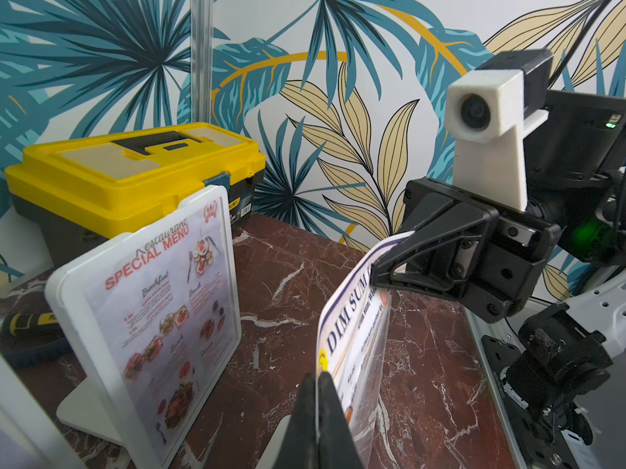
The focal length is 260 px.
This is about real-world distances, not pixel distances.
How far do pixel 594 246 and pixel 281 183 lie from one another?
61.1 centimetres

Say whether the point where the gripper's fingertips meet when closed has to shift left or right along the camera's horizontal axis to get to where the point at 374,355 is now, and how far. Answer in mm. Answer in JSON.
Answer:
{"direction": "right", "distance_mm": 36}

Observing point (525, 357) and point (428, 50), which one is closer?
point (525, 357)

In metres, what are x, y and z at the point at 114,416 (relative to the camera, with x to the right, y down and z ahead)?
(-0.144, 0.124, 0.192)

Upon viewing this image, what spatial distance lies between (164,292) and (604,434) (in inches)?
25.61

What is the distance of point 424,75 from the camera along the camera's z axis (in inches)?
20.79

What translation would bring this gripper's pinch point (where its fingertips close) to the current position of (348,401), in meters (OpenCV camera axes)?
(0.015, 0.023, 0.027)

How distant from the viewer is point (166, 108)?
58.5 centimetres

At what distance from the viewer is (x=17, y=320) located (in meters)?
0.31

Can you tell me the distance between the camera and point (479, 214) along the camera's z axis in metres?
0.16

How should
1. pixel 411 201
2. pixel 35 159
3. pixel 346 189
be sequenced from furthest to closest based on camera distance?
pixel 346 189, pixel 35 159, pixel 411 201

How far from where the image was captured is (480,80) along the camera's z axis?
14.1cm

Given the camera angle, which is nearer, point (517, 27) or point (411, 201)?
point (411, 201)

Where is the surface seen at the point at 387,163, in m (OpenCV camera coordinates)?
(0.178, -0.159, 0.620)

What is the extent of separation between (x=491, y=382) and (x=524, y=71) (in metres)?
0.47

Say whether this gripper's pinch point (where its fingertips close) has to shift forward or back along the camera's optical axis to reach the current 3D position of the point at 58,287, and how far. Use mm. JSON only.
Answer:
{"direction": "forward", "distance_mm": 47}

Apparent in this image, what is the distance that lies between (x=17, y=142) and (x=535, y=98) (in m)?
0.56

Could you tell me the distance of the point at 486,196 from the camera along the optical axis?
0.18 m

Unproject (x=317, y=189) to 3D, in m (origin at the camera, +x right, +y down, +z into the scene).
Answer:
(0.013, -0.112, 0.696)

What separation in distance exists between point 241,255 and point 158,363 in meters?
0.32

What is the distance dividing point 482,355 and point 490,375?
0.04 m

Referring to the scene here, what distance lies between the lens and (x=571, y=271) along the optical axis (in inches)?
24.74

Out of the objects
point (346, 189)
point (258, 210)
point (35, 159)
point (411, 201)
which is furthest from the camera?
point (258, 210)

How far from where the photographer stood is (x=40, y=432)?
160 mm

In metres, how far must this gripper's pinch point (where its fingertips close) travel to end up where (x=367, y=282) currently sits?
0.07

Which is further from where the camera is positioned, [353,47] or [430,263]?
[353,47]

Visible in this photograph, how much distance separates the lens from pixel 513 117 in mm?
138
